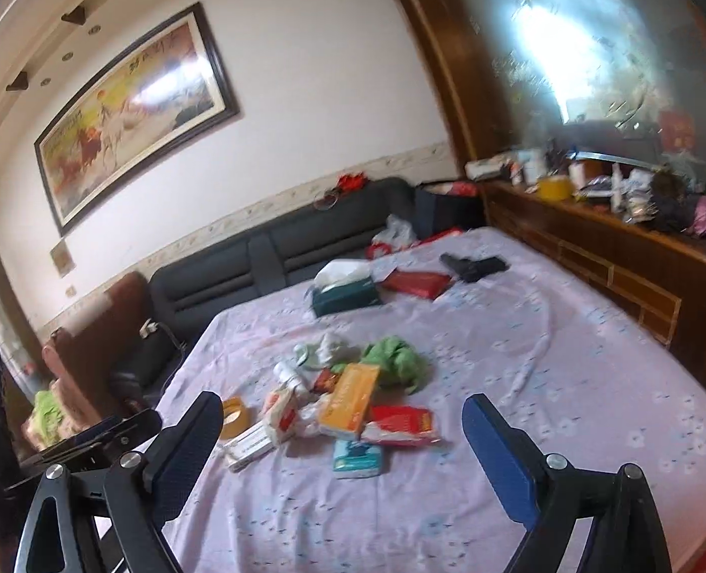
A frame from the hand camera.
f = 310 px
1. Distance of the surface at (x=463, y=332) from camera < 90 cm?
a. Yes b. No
a
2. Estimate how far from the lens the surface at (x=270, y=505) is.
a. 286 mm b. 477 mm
a
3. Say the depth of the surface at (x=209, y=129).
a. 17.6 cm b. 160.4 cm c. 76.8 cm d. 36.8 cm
b
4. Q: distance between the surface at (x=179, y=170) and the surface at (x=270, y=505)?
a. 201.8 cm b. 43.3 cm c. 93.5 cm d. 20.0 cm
a
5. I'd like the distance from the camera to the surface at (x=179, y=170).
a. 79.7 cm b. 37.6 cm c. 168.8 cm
c
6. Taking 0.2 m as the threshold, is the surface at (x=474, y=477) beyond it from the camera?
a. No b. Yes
b
